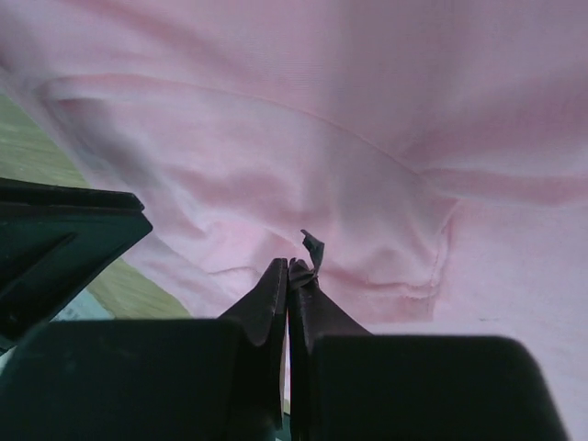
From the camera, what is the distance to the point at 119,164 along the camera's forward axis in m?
0.21

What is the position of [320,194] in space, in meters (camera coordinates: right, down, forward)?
(0.011, -0.011, 0.157)

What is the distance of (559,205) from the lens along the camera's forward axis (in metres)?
0.12

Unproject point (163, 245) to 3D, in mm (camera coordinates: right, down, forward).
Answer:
(-95, 19, 259)

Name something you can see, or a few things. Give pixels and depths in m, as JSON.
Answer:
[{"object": "cloth", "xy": [367, 138], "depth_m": 0.131}]

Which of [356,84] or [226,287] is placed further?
[226,287]

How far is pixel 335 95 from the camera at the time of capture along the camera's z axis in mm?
126

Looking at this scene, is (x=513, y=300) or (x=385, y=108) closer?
(x=385, y=108)

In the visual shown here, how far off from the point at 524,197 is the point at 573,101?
34mm

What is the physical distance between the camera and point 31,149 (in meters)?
0.25

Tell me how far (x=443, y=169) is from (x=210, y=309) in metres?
0.23

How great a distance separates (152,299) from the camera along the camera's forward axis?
0.35 m

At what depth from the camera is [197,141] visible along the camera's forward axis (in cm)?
16.9

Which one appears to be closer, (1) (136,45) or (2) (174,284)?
(1) (136,45)

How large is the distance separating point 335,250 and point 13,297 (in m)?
0.15

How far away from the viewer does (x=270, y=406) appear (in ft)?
0.21

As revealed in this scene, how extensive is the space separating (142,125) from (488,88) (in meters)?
0.15

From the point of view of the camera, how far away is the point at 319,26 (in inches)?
4.41
